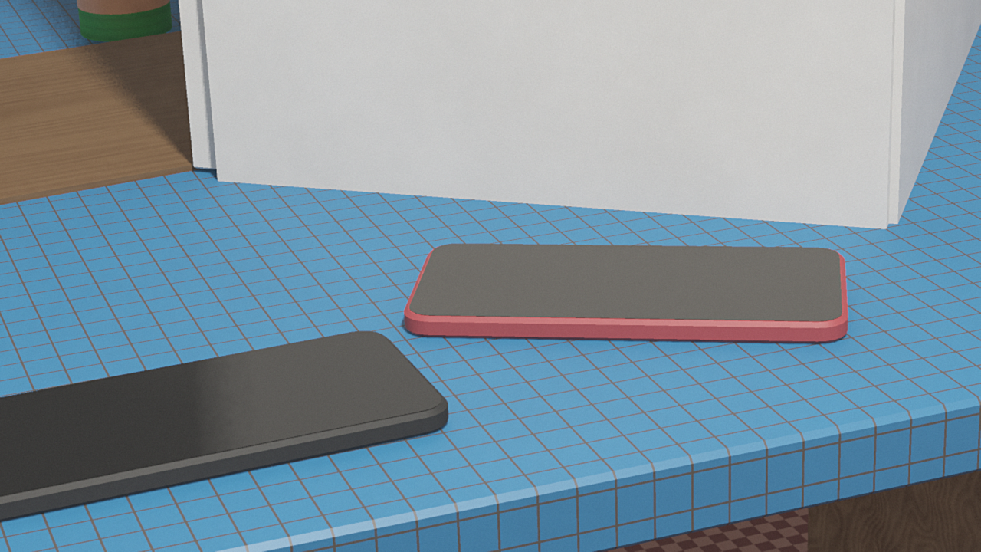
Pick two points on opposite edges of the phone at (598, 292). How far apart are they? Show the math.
Actual size ≈ 15.5 cm
Opposite edges: (412, 290), (846, 295)
Size in pixels = √((846 - 412)² + (295 - 290)²) = 434 px
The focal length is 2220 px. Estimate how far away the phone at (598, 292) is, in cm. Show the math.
Depth = focal length · actual size / size in pixels = 2220 · 15.5 / 434 = 79.3 cm
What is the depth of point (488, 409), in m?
0.724
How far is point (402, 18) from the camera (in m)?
0.897
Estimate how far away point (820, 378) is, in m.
0.737
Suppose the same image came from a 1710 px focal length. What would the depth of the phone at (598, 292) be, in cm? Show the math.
Depth = focal length · actual size / size in pixels = 1710 · 15.5 / 434 = 61.1 cm
